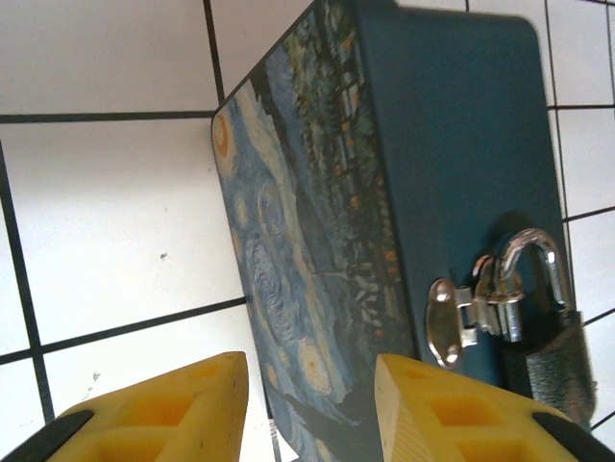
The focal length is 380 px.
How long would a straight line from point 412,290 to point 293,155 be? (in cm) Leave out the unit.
5.7
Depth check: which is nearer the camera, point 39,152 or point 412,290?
point 412,290
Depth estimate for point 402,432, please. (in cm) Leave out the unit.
7.0
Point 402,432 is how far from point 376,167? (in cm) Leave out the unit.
5.6
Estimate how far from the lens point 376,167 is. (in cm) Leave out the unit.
9.0
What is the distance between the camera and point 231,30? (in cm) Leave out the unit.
20.2
